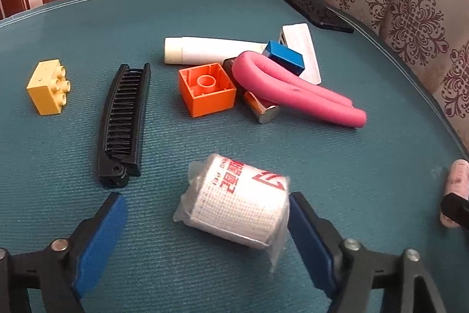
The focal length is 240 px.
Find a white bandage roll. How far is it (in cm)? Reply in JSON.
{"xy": [236, 208], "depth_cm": 9.6}
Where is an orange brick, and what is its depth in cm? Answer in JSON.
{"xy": [206, 90], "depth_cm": 15.9}
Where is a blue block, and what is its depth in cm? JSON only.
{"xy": [285, 57], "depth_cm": 16.6}
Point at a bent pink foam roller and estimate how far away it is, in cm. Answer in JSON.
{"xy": [299, 92], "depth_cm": 15.2}
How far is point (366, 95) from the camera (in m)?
0.202
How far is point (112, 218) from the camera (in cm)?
9.1
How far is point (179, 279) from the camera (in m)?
0.100
